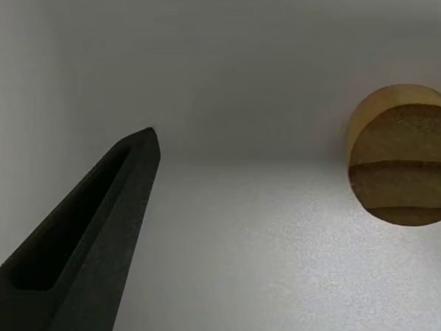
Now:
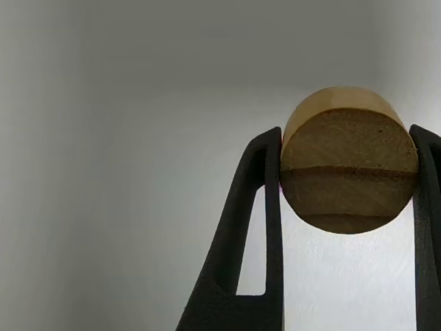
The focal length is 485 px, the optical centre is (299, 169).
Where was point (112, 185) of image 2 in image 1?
hidden
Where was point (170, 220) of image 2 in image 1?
[123, 305]
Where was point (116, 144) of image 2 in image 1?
hidden
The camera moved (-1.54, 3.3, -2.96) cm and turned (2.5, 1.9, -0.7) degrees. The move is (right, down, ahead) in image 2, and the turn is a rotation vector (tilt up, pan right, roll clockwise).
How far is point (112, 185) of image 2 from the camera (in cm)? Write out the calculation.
In image 1: hidden, so can't triangulate
Depth ≈ 18.6 cm
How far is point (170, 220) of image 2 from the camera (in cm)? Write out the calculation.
In image 1: (123, 305)
Lens distortion: small
Corrected for the turn = (123, 305) rotated by (-2.5, -1.9, 0.7) degrees = (100, 328)
Shift in y = 328 - 220 = 108 px
Pixels from centre = 328 - 169 = 159 px
Depth = (focal length * move down - pixels from centre * move ahead) / shift = (485 * 3.3 - 159 * (-2.96)) / 108 = (1600.5 - (-470.64)) / 108 = 2071.14 / 108 = 19.2 cm
